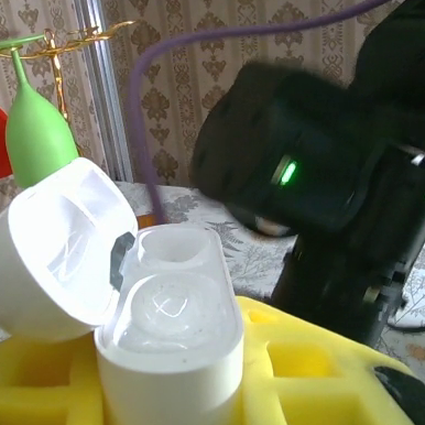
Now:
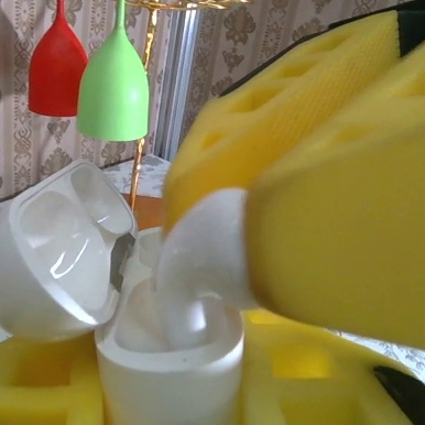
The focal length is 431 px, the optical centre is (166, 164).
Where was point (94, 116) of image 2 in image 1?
[27, 168]
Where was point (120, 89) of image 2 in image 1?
[42, 138]
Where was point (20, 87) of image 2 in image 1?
out of view
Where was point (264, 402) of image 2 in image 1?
moved
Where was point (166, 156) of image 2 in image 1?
[123, 178]
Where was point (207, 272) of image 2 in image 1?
moved
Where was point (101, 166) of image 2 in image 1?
hidden
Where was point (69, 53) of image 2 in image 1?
out of view
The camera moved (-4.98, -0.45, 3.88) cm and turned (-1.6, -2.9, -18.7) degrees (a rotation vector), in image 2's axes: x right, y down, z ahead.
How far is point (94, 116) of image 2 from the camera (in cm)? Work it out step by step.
Same point in image 1: (27, 168)
Lens distortion: small
Corrected for the turn = (27, 168) rotated by (1.6, 2.9, 18.7) degrees = (58, 116)
Disparity in x = 58 - 94 = -36 px
Pixels from centre = 58 - 166 = -108 px
Depth = (focal length * move right - pixels from centre * move ahead) / disparity = (431 * (-4.98) - (-108) * 3.88) / (-36) = (-2146.38 - (-419.04)) / (-36) = -1727.34 / (-36) = 48.0 cm
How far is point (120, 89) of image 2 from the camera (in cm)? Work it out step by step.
Same point in image 1: (42, 138)
Lens distortion: small
Corrected for the turn = (42, 138) rotated by (1.6, 2.9, 18.7) degrees = (81, 92)
Disparity in x = 81 - 120 = -39 px
Pixels from centre = 81 - 166 = -85 px
Depth = (focal length * move right - pixels from centre * move ahead) / disparity = (431 * (-4.98) - (-85) * 3.88) / (-39) = (-2146.38 - (-329.8)) / (-39) = -1816.58 / (-39) = 46.6 cm
